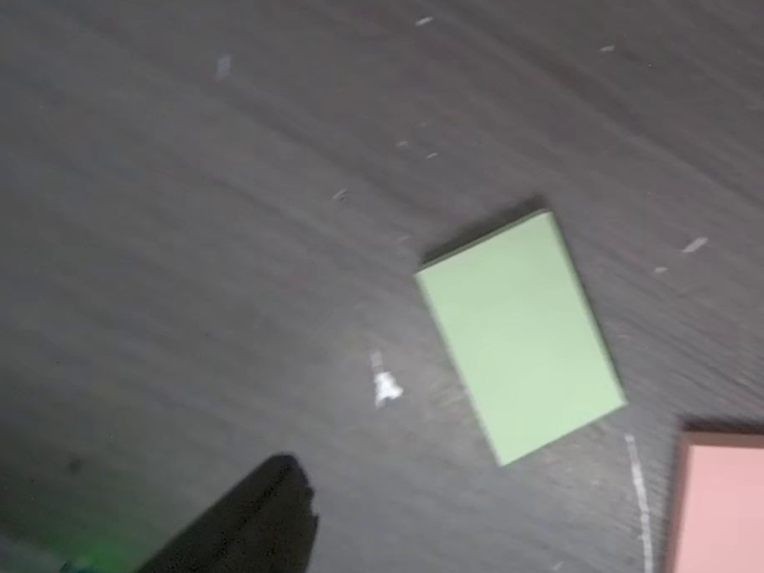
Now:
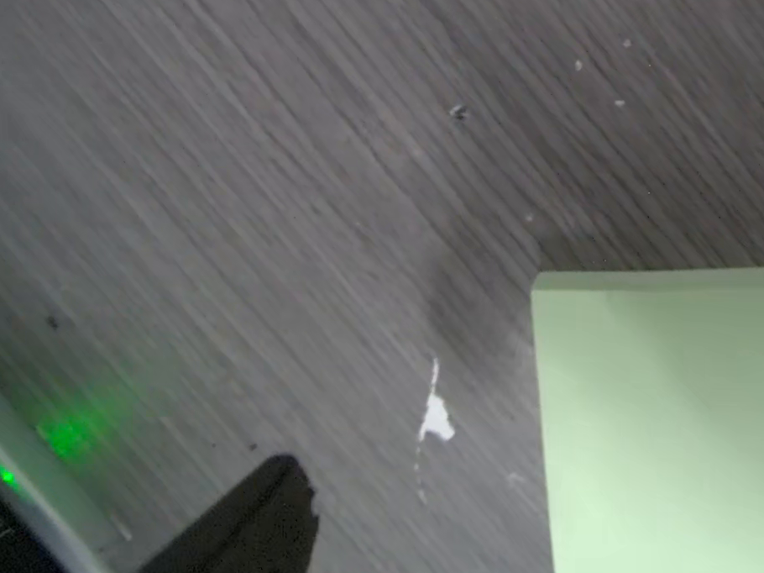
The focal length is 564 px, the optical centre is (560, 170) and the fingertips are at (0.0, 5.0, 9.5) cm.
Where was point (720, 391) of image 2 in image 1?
[534, 280]
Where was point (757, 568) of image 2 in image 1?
[585, 364]
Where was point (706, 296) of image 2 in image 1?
[513, 237]
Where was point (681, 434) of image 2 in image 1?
[525, 315]
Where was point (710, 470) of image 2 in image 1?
[546, 326]
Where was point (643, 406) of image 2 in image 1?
[501, 310]
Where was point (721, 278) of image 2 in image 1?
[518, 225]
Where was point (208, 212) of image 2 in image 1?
[185, 326]
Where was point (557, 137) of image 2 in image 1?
[404, 186]
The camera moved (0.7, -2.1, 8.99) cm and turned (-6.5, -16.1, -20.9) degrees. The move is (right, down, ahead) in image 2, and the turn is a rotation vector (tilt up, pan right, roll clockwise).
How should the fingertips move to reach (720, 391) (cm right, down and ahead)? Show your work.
Match in image 1: (534, 280)
Lens distortion: small
Without the rotation = (534, 280) rotated by (6.5, 16.1, 20.9) degrees = (664, 229)
Parallax in y = 229 - 391 = -162 px
Pixels from centre = 229 - 170 = 59 px
Depth = (focal length * move down - pixels from centre * move ahead) / parallax = (564 * (-2.1) - 59 * 8.99) / (-162) = (-1184.4 - 530.41) / (-162) = -1714.81 / (-162) = 10.6 cm
Right of the camera: about 3.0 cm
Down from the camera: about 3.9 cm
From the fingertips = (right, down, depth) - fingertips = (3.0, 3.9, 10.6) - (0.0, 5.0, 9.5) = (3.0, -1.1, 1.1) cm
If I closed now, would that point be between the fingertips? maybe
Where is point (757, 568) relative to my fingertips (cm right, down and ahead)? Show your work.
Match in image 1: (585, 364)
Lens distortion: small
Without the rotation = (585, 364) rotated by (6.5, 16.1, 20.9) degrees = (682, 326)
Parallax in y = 326 - 568 = -242 px
Pixels from centre = 326 - 170 = 156 px
Depth = (focal length * move down - pixels from centre * move ahead) / parallax = (564 * (-2.1) - 156 * 8.99) / (-242) = (-1184.4 - 1402.44) / (-242) = -2586.84 / (-242) = 10.7 cm
Right of the camera: about 3.7 cm
Down from the camera: about 7.1 cm
From the fingertips = (right, down, depth) - fingertips = (3.7, 7.1, 10.7) - (0.0, 5.0, 9.5) = (3.7, 2.1, 1.2) cm
If I closed now, would that point be between the fingertips? no
